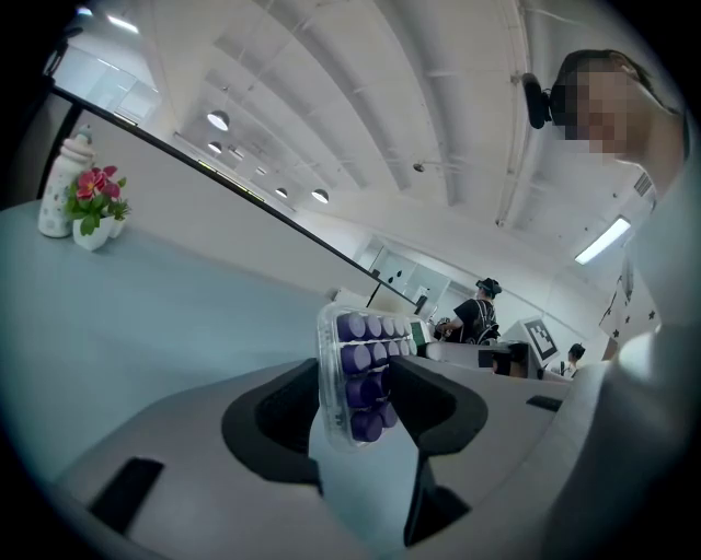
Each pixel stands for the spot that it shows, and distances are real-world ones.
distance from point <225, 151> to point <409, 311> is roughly 21.6 feet
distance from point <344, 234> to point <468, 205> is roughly 11.1 feet
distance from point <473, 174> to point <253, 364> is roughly 12.0 feet
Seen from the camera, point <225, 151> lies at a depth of 11.9 feet.
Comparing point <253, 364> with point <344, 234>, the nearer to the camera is point <253, 364>.
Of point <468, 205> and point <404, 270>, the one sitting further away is point <404, 270>.
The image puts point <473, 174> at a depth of 7.4 feet.
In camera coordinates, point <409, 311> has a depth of 7.6 feet.
